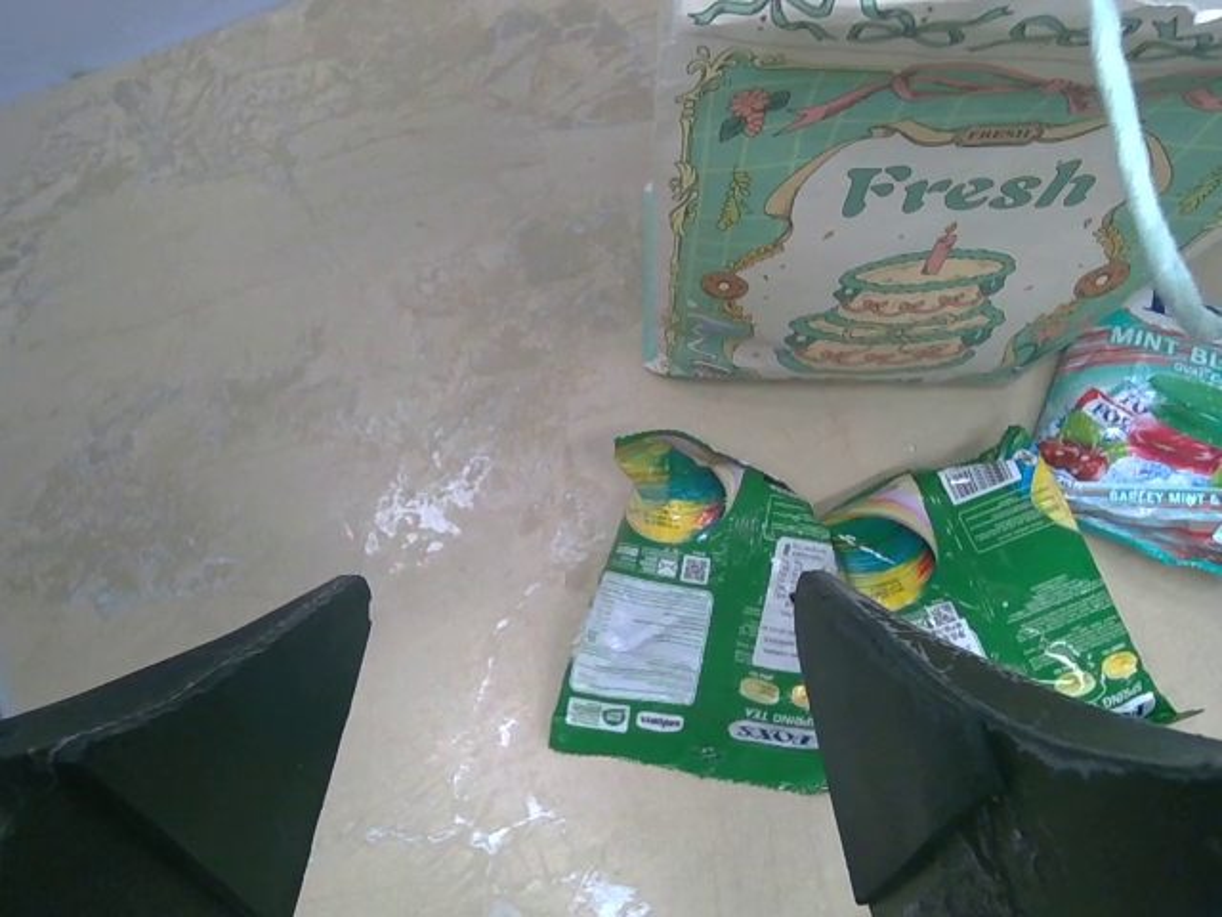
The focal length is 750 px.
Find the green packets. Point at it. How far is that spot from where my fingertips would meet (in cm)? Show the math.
Where the fingertips would meet: pixel (579, 590), depth ~ 14.8 cm
Green packets: pixel (688, 610), depth ~ 33.4 cm
Forward = object depth - fingertip depth = 33.4 - 14.8 = 18.6 cm
Right of the fingertips ~ 3.9 cm
Down from the fingertips ~ 4.0 cm
Straight-line distance = sqrt(forward**2 + right**2 + down**2) = sqrt(18.6**2 + 3.9**2 + 4.0**2) = 19.4 cm
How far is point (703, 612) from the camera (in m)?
0.33
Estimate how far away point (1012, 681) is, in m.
0.09
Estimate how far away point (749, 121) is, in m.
0.21
